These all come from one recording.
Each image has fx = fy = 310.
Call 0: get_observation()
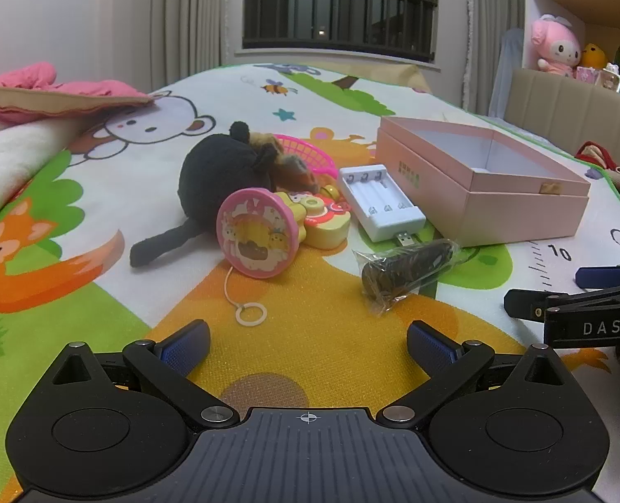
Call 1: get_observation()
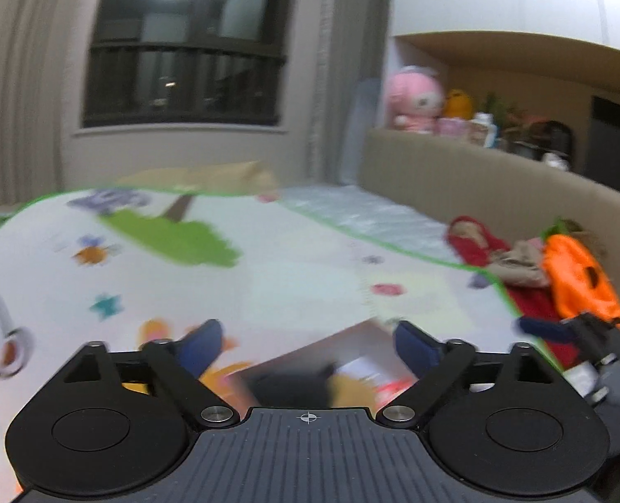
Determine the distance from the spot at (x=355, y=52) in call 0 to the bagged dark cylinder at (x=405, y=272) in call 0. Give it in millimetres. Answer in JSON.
{"result_mm": 2157}
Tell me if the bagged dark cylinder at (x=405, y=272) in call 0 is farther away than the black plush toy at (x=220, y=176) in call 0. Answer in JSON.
{"result": false}
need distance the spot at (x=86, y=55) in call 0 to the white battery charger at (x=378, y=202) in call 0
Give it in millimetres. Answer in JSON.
{"result_mm": 1379}
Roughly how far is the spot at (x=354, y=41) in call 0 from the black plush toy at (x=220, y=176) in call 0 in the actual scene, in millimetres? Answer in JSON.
{"result_mm": 2183}
